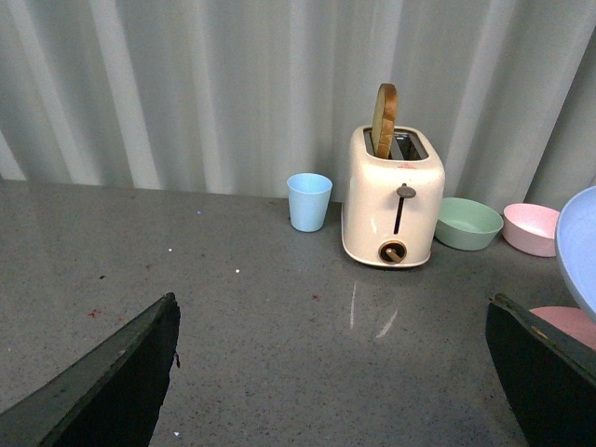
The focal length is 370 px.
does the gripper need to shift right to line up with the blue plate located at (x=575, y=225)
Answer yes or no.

Yes.

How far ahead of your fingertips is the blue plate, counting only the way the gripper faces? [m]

Roughly 0.214 metres.

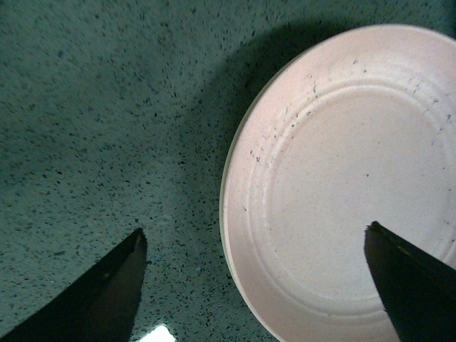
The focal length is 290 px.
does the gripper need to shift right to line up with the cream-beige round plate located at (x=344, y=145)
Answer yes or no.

Yes.

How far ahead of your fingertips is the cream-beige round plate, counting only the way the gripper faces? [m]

Roughly 0.109 metres.

